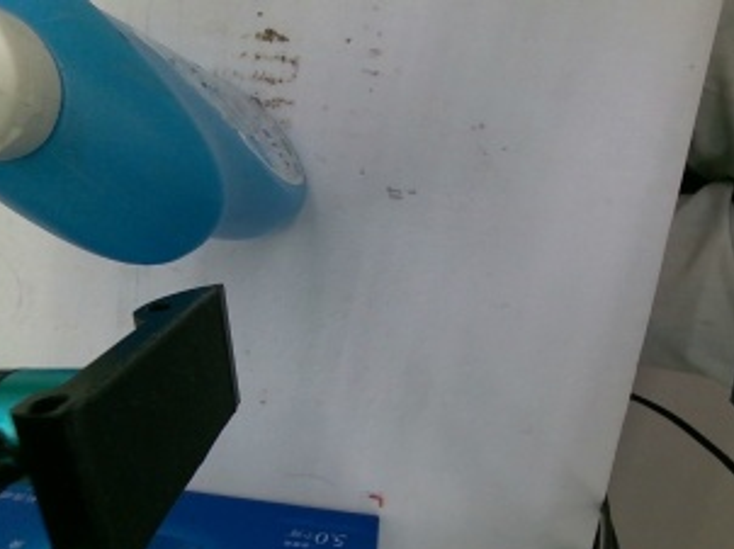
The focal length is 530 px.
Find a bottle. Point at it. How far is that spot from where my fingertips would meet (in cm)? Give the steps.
Where the fingertips would meet: at (484, 301), depth ≈ 11.2 cm
Bottle: at (113, 142), depth ≈ 12.3 cm
Forward = object depth - fingertip depth = 12.3 - 11.2 = 1.1 cm
Right of the fingertips ≈ -8.6 cm
Down from the fingertips ≈ -3.7 cm
Total distance = √(forward² + right² + down²) = √(1.1² + (-8.6)² + (-3.7)²) = 9.4 cm
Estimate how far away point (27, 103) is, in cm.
10.4
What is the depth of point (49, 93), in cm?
10.9
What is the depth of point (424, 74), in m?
0.284
